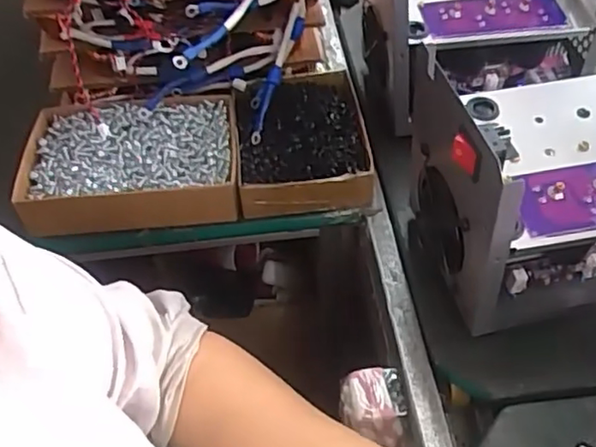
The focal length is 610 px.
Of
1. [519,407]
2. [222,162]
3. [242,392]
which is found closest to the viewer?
[242,392]

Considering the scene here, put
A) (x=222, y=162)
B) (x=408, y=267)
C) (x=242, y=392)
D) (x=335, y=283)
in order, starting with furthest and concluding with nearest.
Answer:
(x=335, y=283), (x=222, y=162), (x=408, y=267), (x=242, y=392)

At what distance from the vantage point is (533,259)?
475mm

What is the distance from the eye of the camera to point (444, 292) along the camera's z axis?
523 mm

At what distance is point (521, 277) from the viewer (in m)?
0.47

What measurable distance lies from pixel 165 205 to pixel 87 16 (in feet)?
0.74

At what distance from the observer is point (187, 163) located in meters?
0.62

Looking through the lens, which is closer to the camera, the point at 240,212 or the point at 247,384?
the point at 247,384

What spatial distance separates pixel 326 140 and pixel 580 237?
28.6cm

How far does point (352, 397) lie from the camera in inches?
19.84

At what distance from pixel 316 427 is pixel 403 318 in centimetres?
17.6

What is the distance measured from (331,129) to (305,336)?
1.520 feet

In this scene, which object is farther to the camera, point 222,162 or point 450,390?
point 222,162

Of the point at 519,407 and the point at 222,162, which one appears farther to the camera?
the point at 222,162

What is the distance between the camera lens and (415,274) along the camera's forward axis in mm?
549

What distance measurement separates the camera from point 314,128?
651mm

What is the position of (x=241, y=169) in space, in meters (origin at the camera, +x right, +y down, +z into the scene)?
(-0.056, -0.053, 0.606)

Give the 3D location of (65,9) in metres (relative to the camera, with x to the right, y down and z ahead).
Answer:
(-0.236, -0.216, 0.623)

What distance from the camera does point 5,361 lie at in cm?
28.2

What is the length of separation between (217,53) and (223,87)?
3.9 cm

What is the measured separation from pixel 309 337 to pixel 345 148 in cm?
46.8

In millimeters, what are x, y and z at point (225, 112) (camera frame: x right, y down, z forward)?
(-78, -119, 661)

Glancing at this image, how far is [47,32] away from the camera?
661mm
